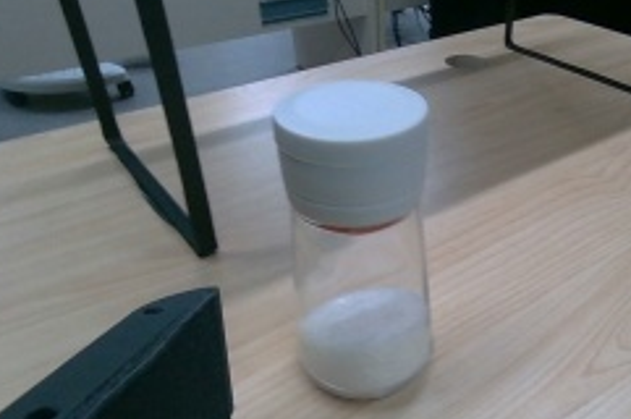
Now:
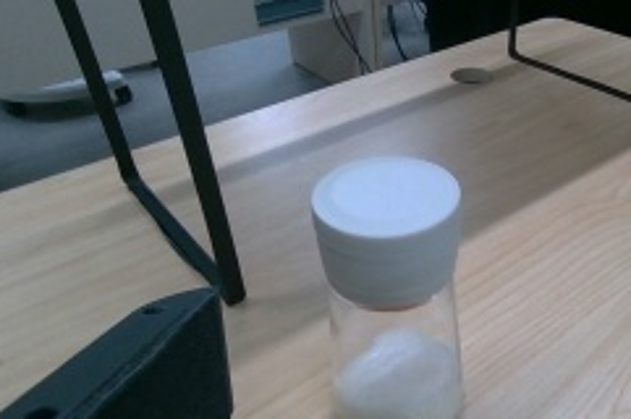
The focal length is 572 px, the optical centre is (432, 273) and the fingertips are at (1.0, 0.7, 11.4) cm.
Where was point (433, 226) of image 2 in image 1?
[397, 134]
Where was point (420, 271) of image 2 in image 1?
[384, 183]
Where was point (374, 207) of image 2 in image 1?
[337, 116]
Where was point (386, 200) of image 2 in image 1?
[350, 112]
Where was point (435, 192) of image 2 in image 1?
[402, 107]
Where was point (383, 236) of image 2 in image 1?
[345, 141]
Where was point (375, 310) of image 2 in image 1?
[337, 230]
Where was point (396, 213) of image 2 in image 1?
[359, 121]
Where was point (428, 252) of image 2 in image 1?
[392, 162]
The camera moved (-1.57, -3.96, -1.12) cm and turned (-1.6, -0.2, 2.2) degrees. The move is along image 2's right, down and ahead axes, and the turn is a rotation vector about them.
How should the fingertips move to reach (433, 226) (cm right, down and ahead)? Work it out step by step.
Same point in image 1: (397, 134)
Lens distortion: small
With the camera's turn undone = (397, 134) rotated by (1.6, 0.2, -2.2) degrees = (393, 118)
Parallax in y = 118 − 226 = -108 px
Pixels from centre = 118 − 273 = -155 px
Depth = (focal length × move down − pixels from centre × move ahead) / parallax = (572 × (-3.96) − (-155) × (-1.12)) / (-108) = (-2265.12 − 173.6) / (-108) = -2438.72 / (-108) = 22.6 cm
Right of the camera = (x − centre x) × depth / focal length = (433 − 432) × 22.6 / 572 = 0.0 cm
Down from the camera = (y − centre y) × depth / focal length = (226 − 273) × 22.6 / 572 = -1.9 cm
Offset = (right, down, depth) − fingertips = (0.0, -1.9, 22.6) − (1.0, 0.7, 11.4) = (-1.0, -2.6, 11.2) cm
Is that point where the fingertips would close? no
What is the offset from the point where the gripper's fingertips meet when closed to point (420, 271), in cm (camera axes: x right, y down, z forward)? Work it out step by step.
Same point in image 1: (384, 183)
Lens distortion: small
With the camera's turn undone = (384, 183) rotated by (1.6, 0.2, -2.2) degrees = (382, 168)
Parallax in y = 168 − 271 = -103 px
Pixels from centre = 168 − 273 = -105 px
Depth = (focal length × move down − pixels from centre × move ahead) / parallax = (572 × (-3.96) − (-105) × (-1.12)) / (-103) = (-2265.12 − 117.6) / (-103) = -2382.72 / (-103) = 23.1 cm
Right of the camera = (x − centre x) × depth / focal length = (420 − 432) × 23.1 / 572 = -0.5 cm
Down from the camera = (y − centre y) × depth / focal length = (271 − 273) × 23.1 / 572 = -0.1 cm
Offset = (right, down, depth) − fingertips = (-0.5, -0.1, 23.1) − (1.0, 0.7, 11.4) = (-1.5, -0.8, 11.7) cm
Is that point where the fingertips would close? no
